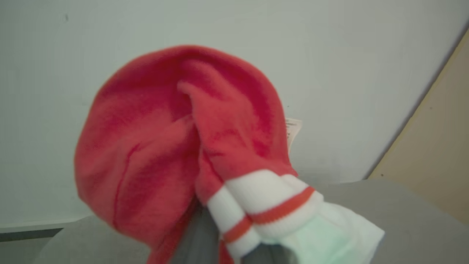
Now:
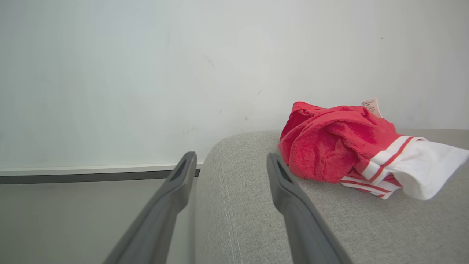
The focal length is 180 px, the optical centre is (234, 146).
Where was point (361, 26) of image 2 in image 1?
[294, 79]
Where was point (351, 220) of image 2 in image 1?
out of view
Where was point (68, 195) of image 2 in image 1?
out of view
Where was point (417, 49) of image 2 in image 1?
[349, 103]
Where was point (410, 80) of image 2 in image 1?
[342, 132]
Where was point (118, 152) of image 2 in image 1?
out of view
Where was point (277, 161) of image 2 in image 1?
moved
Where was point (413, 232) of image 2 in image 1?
out of view
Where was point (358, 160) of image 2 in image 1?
moved
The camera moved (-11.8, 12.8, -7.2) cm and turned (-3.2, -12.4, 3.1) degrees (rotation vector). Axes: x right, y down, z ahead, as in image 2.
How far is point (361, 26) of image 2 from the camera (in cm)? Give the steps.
In image 1: (294, 79)
Lens distortion: too large to triangulate
Depth ~ 50.1 cm
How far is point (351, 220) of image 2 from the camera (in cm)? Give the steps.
In image 1: out of view, so can't triangulate
Depth ~ 19.1 cm
